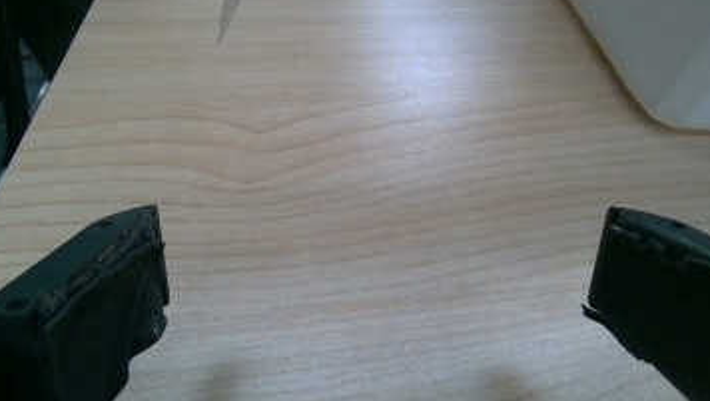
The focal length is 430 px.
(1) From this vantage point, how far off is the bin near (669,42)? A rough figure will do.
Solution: I'd say 17 cm.
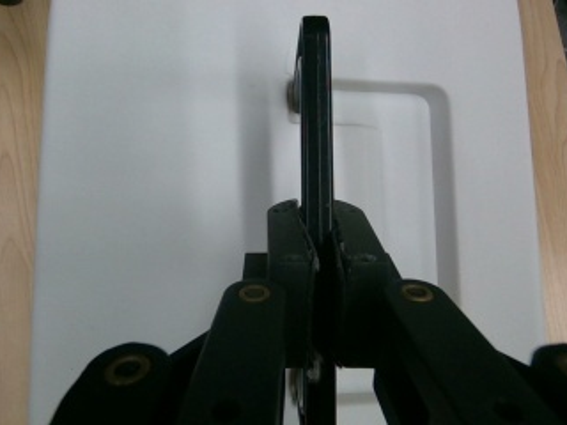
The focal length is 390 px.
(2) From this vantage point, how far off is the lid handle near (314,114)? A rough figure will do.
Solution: I'd say 9 cm.
